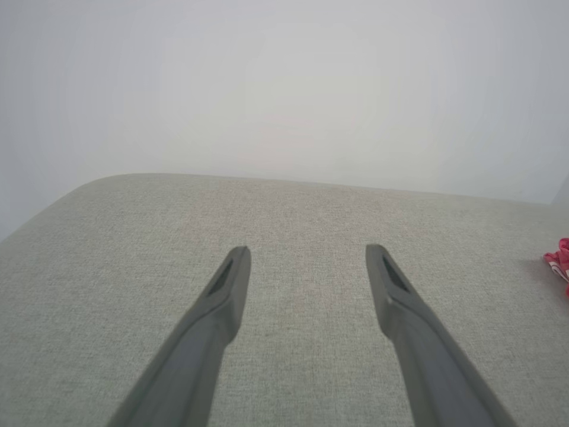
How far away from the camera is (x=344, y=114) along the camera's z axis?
58.7 centimetres

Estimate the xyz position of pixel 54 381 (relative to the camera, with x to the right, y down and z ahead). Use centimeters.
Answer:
(-14.8, 10.8, 19.5)

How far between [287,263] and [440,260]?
152mm

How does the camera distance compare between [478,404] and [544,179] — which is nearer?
[478,404]

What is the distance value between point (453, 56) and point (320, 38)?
0.862ft

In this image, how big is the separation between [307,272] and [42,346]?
203 mm

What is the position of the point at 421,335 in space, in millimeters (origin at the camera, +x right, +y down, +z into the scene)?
(31, 28, 65)

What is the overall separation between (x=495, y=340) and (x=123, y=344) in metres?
0.277

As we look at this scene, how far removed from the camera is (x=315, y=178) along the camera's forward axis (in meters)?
0.663

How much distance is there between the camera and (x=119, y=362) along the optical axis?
206mm

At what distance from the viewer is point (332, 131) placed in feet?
1.992

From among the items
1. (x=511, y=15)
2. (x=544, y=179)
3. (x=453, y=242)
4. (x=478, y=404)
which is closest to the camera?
(x=478, y=404)

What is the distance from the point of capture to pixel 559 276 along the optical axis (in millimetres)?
260

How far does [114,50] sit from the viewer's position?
53.5cm

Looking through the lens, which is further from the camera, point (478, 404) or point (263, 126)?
point (263, 126)

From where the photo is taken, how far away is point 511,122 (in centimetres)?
58.6

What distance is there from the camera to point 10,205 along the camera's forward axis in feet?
2.359

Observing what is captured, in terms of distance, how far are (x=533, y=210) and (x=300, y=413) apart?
15.57 inches

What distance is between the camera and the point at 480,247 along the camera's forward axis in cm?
29.5

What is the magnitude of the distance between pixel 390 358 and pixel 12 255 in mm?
367

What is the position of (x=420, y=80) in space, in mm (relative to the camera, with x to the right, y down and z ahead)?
(270, -266, 548)

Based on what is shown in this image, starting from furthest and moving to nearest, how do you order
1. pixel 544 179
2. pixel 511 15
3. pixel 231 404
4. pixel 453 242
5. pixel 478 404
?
pixel 544 179
pixel 511 15
pixel 453 242
pixel 231 404
pixel 478 404

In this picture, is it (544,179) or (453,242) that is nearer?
(453,242)
